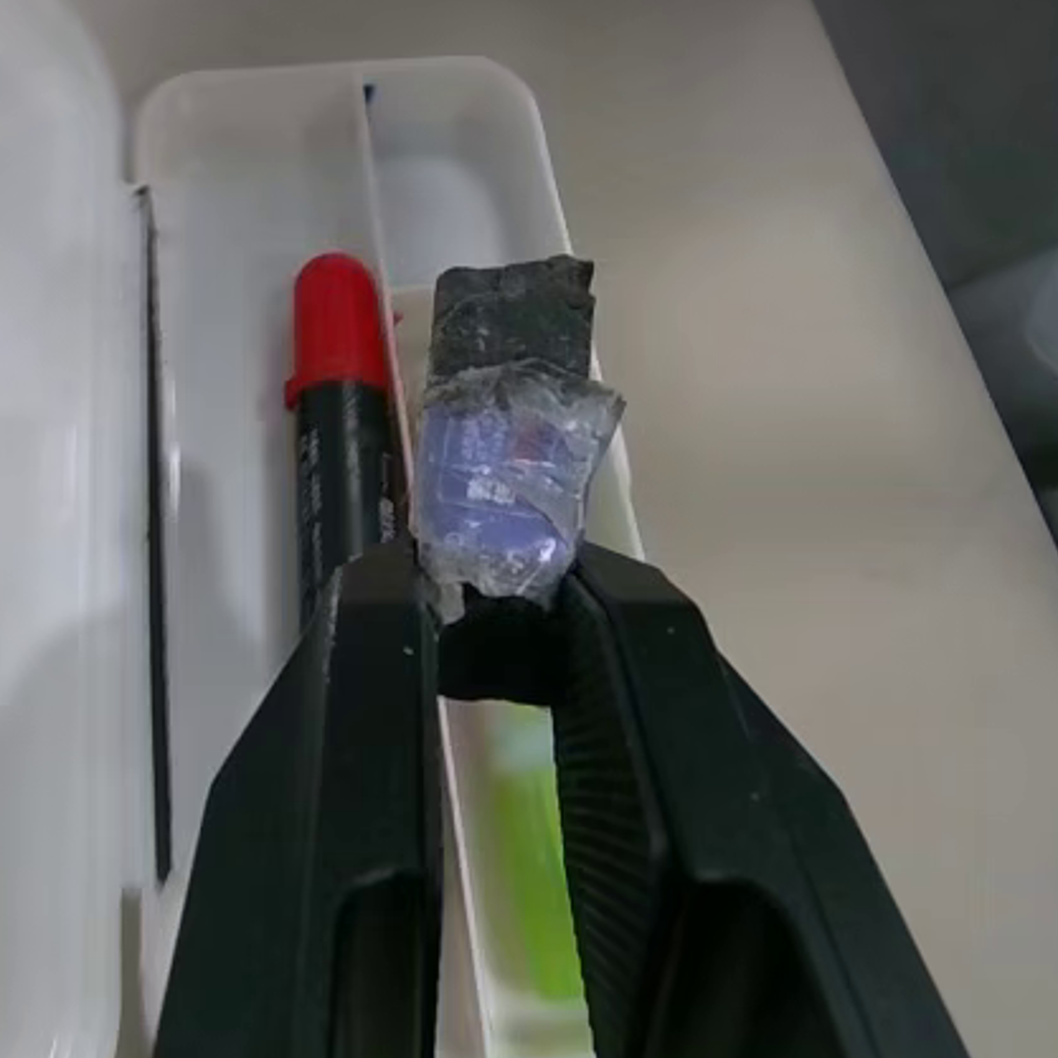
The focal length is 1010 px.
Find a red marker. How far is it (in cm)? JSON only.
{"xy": [341, 442], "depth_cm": 18.0}
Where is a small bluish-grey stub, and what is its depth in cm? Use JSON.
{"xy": [501, 488], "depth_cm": 9.2}
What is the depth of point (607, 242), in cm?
20.6
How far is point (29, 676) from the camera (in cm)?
15.4
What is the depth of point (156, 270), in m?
0.199
